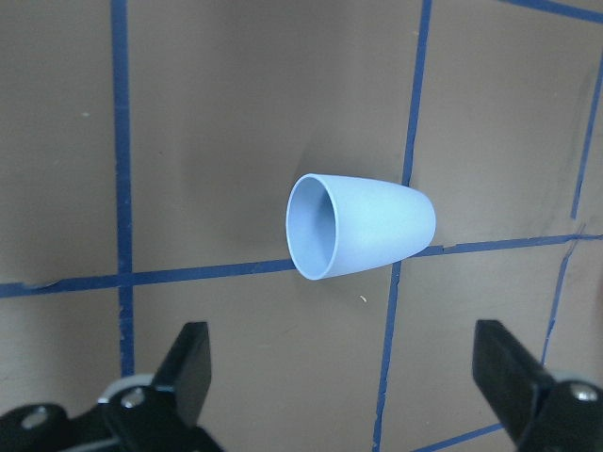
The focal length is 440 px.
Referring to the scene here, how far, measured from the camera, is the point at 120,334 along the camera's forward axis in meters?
0.331

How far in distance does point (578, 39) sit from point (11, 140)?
1.694ft

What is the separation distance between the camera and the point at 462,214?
442mm

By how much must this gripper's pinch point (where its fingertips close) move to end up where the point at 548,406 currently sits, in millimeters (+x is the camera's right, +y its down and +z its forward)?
(41, 2, -62)

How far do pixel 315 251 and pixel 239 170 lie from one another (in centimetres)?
8.8

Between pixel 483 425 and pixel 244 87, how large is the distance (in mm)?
482

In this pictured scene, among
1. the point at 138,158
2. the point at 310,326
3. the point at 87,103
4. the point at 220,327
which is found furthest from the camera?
the point at 310,326

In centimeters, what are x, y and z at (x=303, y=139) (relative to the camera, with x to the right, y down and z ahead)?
(-0.4, -6.8, 35.5)

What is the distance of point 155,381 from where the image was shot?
4.33 inches

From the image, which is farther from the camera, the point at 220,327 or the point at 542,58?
the point at 542,58

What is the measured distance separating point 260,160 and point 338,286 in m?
0.137

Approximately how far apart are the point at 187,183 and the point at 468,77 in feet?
0.894

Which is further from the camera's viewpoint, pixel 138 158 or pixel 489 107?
pixel 489 107

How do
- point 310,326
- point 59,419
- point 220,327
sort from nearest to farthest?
point 59,419 → point 220,327 → point 310,326

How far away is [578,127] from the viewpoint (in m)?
0.483

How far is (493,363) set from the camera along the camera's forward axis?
129 mm

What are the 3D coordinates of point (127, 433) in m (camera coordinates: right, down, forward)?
(-0.036, 0.042, 0.088)

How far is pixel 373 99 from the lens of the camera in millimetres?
372

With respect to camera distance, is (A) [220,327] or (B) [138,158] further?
(A) [220,327]

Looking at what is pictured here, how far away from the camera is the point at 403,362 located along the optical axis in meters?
0.457

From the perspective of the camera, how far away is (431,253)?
1.435 feet

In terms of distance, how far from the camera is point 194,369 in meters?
0.126

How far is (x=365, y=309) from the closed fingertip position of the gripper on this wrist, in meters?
0.267

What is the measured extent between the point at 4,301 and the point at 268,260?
0.187 metres

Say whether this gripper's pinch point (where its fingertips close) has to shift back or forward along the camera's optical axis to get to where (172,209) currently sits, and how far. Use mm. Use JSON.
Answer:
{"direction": "forward", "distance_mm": 166}

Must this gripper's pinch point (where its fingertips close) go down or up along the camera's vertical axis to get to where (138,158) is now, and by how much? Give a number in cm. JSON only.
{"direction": "up", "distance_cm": 8.5}

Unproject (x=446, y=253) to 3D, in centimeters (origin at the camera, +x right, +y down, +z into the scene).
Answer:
(13.8, 3.0, 44.6)
